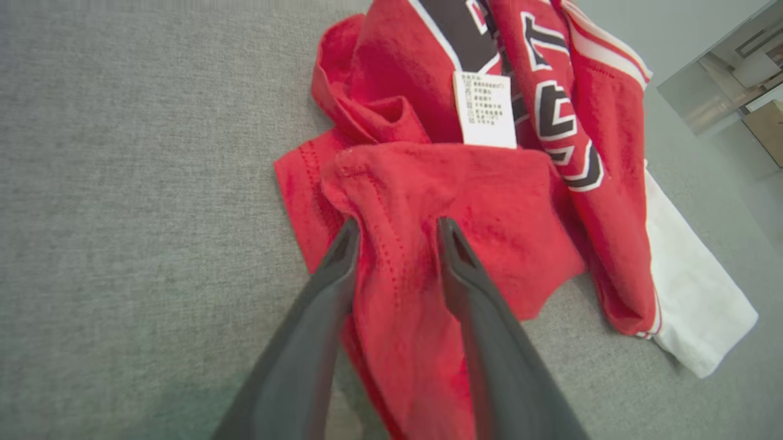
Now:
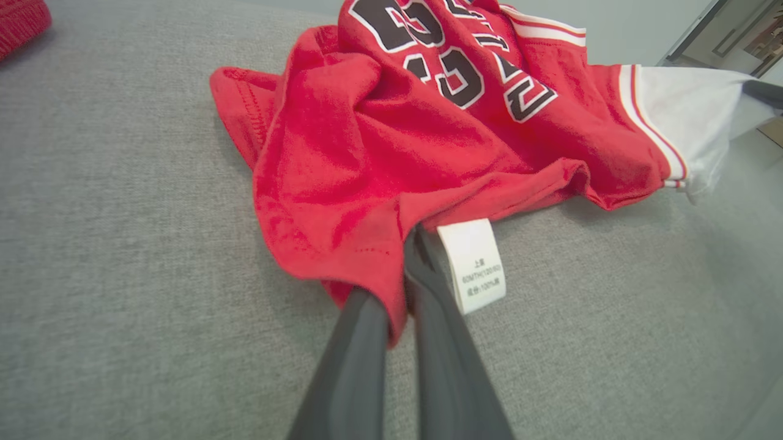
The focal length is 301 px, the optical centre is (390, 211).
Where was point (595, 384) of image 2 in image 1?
out of view
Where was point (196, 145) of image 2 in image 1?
[60, 221]
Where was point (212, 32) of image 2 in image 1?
out of view
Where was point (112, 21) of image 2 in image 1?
out of view
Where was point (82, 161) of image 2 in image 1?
out of view
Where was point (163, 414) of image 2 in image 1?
out of view
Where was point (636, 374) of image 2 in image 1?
out of view
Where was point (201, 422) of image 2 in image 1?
out of view
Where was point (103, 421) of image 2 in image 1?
out of view
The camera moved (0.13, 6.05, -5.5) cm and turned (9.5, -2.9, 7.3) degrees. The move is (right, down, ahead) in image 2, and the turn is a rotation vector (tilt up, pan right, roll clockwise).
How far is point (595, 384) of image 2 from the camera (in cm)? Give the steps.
In image 1: out of view, so can't triangulate
Estimated depth: about 13.5 cm
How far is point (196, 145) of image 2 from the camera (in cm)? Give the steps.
In image 1: (60, 221)
Lens distortion: too large to triangulate
Estimated depth: about 14.0 cm
